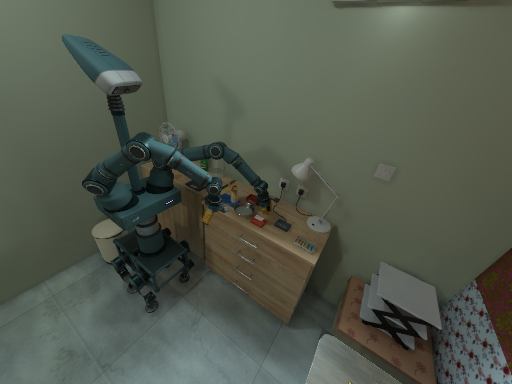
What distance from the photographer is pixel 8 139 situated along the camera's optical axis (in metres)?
1.198

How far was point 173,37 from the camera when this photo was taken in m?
1.568

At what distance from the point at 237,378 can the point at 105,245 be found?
1.474 meters

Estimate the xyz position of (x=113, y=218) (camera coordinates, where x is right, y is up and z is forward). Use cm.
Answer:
(-78.0, -14.5, 107.0)

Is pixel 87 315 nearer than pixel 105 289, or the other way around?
pixel 87 315

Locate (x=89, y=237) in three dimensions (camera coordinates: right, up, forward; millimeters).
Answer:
(-1547, -423, 1817)

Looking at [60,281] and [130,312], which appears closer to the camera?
[130,312]

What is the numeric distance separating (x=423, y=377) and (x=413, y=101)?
141.9 cm

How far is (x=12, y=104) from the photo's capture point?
1161mm

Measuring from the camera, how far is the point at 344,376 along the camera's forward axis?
2.564 ft

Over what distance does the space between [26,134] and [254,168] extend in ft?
4.983

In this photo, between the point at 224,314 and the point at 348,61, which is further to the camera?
the point at 224,314

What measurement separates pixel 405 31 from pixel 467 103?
1.366ft

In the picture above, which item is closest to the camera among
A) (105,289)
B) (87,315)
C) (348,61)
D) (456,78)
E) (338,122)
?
(456,78)

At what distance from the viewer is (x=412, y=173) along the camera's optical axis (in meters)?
1.059

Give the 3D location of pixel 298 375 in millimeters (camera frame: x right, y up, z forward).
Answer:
(288, -1242, 1323)

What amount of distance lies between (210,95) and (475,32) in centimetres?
149.4

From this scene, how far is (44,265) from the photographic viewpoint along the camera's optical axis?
1.604 metres

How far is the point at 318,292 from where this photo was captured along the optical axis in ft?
5.948

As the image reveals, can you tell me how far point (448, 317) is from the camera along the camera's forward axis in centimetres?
115.6

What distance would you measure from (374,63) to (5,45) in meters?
1.961

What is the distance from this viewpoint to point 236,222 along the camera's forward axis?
1.341 metres

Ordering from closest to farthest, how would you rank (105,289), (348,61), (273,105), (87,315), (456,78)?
(456,78) < (348,61) < (273,105) < (87,315) < (105,289)
